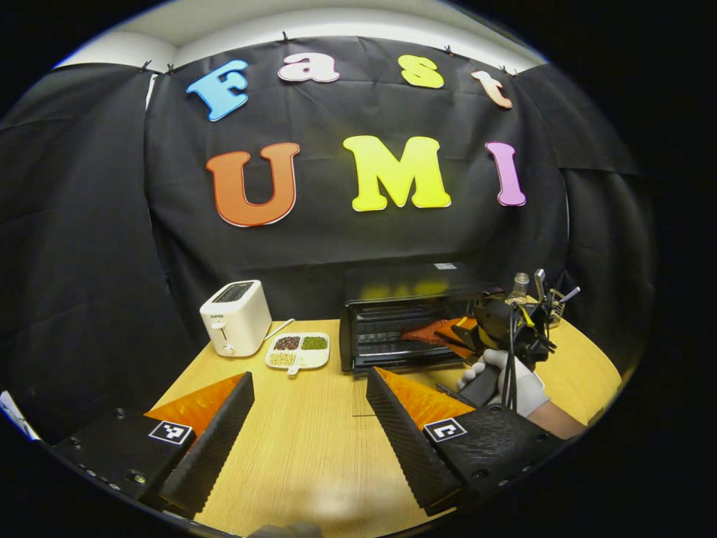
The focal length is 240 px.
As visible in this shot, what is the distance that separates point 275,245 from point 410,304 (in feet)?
1.563

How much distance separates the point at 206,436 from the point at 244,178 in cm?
76.2

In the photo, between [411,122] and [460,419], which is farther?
[411,122]

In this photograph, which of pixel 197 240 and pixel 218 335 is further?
pixel 197 240

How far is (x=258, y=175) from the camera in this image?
643 millimetres

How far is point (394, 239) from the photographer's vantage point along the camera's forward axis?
750 millimetres

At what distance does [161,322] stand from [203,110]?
33.92 inches

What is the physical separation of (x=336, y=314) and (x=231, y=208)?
515 mm

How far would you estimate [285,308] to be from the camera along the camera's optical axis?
746mm

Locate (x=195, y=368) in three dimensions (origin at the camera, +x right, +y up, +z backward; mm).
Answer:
(-383, -281, -431)

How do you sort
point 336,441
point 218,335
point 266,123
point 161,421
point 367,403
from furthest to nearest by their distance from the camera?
1. point 266,123
2. point 218,335
3. point 367,403
4. point 336,441
5. point 161,421

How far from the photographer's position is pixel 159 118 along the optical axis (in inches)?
17.89

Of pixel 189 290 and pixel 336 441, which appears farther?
pixel 189 290

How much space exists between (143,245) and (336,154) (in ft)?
2.278

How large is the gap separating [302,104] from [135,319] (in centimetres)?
95.9

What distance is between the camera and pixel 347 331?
1.418 feet

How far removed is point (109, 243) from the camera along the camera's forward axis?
380 millimetres

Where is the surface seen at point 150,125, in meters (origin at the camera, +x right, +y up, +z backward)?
(-0.697, 0.616, -0.445)

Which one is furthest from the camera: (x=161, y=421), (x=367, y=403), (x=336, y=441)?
(x=367, y=403)

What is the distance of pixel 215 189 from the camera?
61.2 cm

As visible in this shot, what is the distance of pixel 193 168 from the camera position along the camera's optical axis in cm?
56.8

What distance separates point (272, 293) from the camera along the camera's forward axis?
727 mm

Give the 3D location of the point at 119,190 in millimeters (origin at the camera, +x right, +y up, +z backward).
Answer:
(-683, 283, -393)
